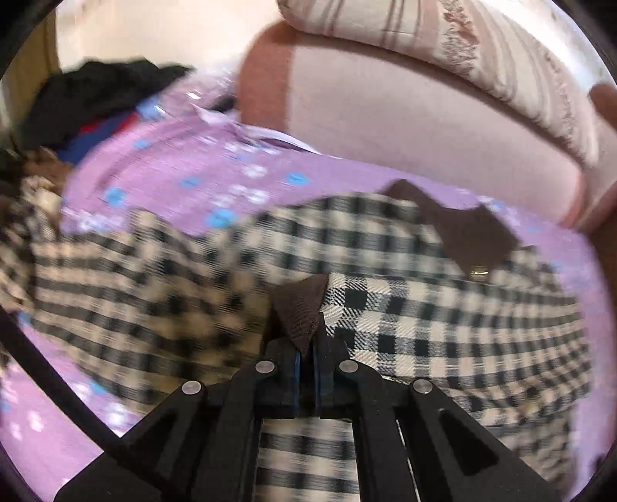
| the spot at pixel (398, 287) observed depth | 14.1 cm |
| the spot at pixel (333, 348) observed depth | 8.7 cm |
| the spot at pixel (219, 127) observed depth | 31.0 cm |
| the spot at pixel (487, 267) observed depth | 17.1 cm |
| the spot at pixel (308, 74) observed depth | 24.9 cm |
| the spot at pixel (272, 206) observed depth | 23.6 cm |
